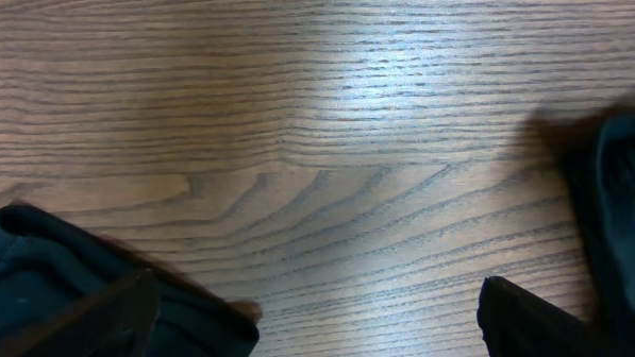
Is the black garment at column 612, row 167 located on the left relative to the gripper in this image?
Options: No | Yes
No
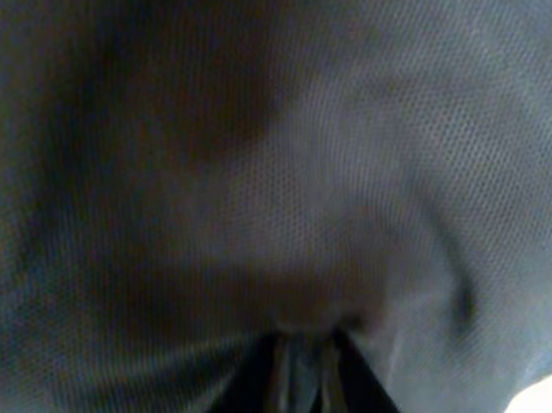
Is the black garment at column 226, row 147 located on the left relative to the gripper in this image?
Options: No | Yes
Yes
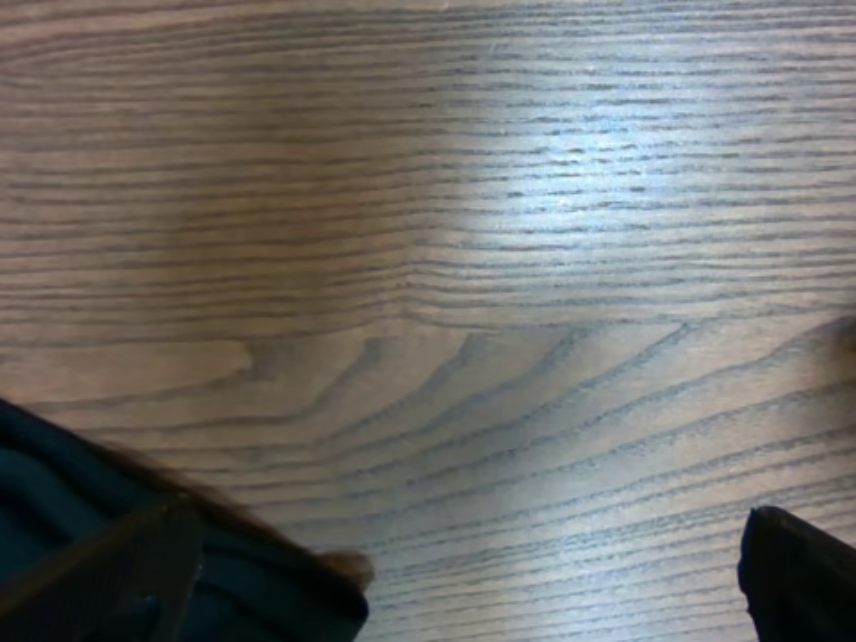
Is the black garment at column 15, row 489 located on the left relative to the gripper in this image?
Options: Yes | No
Yes
